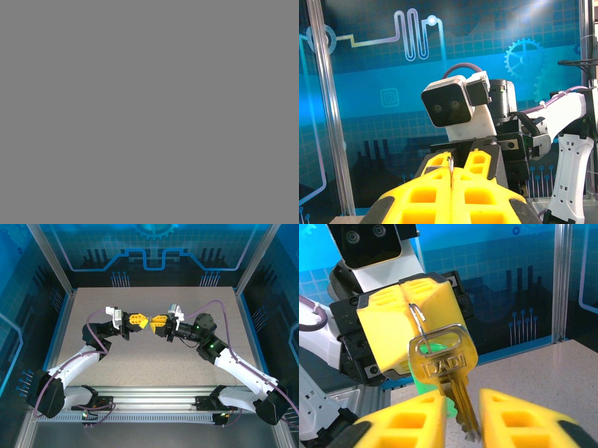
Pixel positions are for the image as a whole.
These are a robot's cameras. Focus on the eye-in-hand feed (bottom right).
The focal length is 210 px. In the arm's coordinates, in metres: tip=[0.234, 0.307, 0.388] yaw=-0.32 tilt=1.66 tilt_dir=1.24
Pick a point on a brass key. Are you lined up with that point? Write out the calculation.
Brass key: at (445, 357)
Spot straight below the gripper: (462, 399)
Error right in the picture ~ -0.005 m
Error up in the picture ~ -0.005 m (as if seen from straight overhead; perspective puts the point's pixel above the landing spot)
Picture right, in the arm's axes = (cos(yaw), sin(yaw)) = (cos(-0.32), sin(-0.32)) = (0.949, -0.315)
Picture up, in the arm's axes = (-sin(yaw), cos(yaw)) = (0.315, 0.949)
Move = error right * picture right + error up * picture up = -0.005 * (0.949, -0.315) + (-0.005) * (0.315, 0.949) = (-0.006, -0.003) m
Goal = tip + move = (0.234, 0.307) + (-0.006, -0.003) = (0.228, 0.304) m
Distance to move = sqrt((-0.006)**2 + (-0.003)**2) = 0.007 m
Lined up (within 0.02 m)? 0.007 < 0.02, so yes
